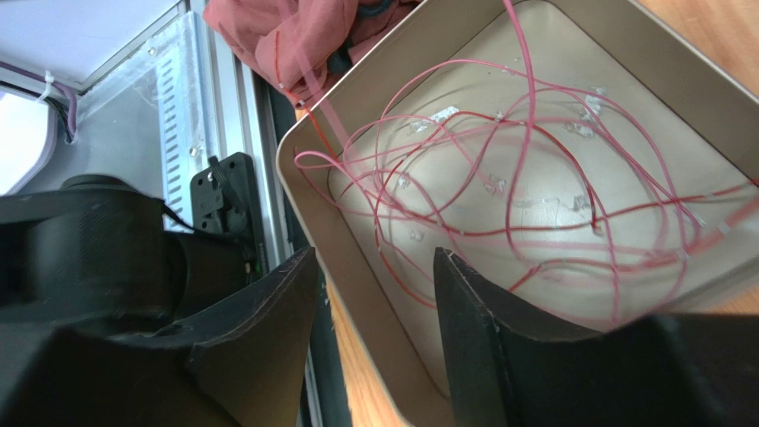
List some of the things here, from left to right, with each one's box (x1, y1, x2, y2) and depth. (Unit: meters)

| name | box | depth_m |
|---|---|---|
| pink cloth | [203, 0, 418, 105] | 0.231 |
| beige storage box | [277, 0, 759, 427] | 0.170 |
| pink string | [295, 0, 724, 326] | 0.256 |

